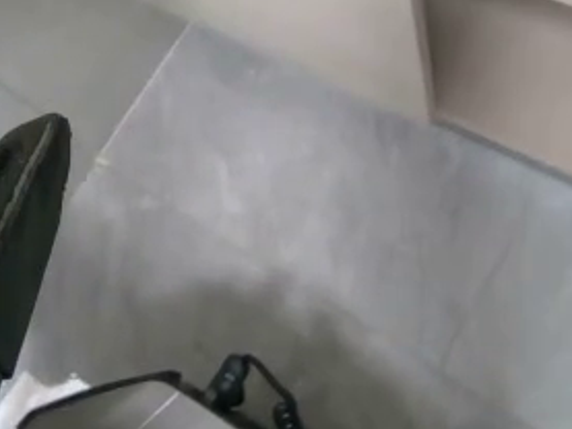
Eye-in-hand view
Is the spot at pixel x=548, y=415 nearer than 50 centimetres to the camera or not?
No

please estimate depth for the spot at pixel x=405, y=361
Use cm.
82.3 centimetres

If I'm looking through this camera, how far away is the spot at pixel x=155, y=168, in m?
0.978 metres

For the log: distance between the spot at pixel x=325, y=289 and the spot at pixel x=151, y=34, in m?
0.445 metres

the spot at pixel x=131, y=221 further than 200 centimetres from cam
No

